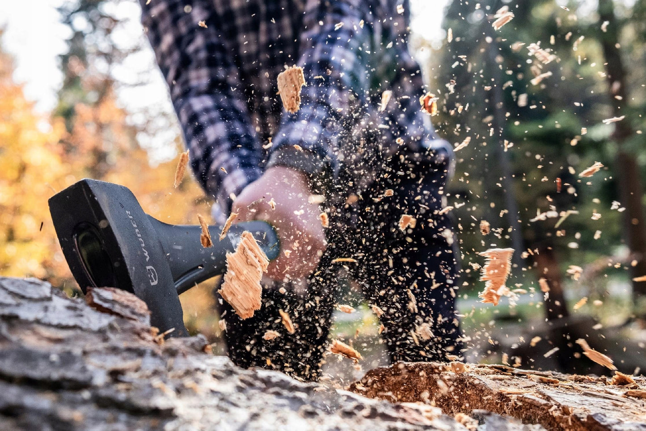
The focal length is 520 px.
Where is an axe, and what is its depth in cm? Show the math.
Location: (142, 248)
Opposite edges: (53, 221), (274, 258)
Span in pixels = √((274 − 53)² + (258 − 221)²) = 224 px
Actual span ≈ 21.1 cm
Distance = focal length × actual span / span in pixels = 520 × 21.1 / 224 = 49.0 cm
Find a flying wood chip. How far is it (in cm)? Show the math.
Location: (244, 276)
Opposite edges: (240, 316), (249, 232)
Span in pixels = √((249 − 240)² + (316 − 232)²) = 84 px
Actual span ≈ 8.9 cm
Distance = focal length × actual span / span in pixels = 520 × 8.9 / 84 = 55.1 cm
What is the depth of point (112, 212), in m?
0.477
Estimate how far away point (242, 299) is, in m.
0.538
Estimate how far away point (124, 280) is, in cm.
46.9
